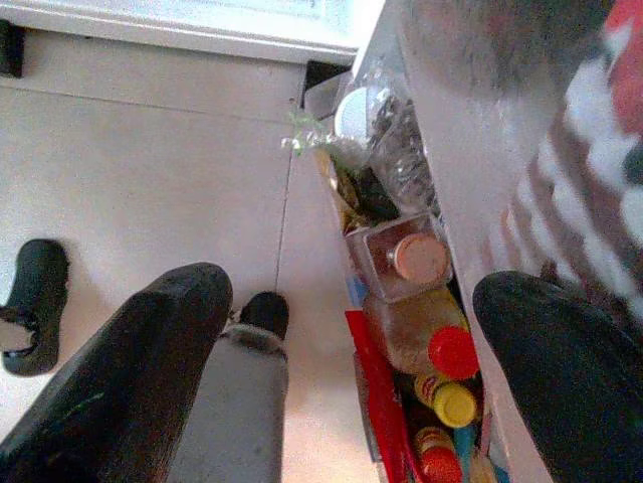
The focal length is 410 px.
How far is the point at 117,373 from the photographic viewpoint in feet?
0.20

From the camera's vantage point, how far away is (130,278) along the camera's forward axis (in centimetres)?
61.2

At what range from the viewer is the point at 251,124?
63.0 centimetres

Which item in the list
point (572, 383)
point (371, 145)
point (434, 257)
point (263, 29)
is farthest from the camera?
point (263, 29)

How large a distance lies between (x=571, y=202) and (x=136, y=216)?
62.2cm

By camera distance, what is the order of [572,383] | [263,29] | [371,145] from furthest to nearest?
[263,29]
[371,145]
[572,383]

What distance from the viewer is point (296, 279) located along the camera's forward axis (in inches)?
25.07

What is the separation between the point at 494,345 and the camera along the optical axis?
0.10 m

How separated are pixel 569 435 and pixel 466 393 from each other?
0.929 ft

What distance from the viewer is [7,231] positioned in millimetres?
598

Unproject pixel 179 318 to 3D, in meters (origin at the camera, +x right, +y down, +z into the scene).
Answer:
(-0.026, 0.015, 0.075)

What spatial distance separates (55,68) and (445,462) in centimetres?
71.7

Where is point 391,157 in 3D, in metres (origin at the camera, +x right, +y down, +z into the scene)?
(0.062, -0.071, 0.359)

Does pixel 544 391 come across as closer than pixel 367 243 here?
Yes

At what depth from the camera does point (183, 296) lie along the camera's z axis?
0.258ft

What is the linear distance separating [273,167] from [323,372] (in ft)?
1.08

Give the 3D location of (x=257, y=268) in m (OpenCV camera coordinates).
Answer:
(-0.099, 0.046, 0.632)

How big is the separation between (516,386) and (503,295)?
0.02 m

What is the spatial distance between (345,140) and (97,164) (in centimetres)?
41.2

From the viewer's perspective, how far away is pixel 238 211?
0.63 m

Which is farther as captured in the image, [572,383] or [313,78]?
[313,78]

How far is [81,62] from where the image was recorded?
605 mm

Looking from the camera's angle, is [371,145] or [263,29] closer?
[371,145]
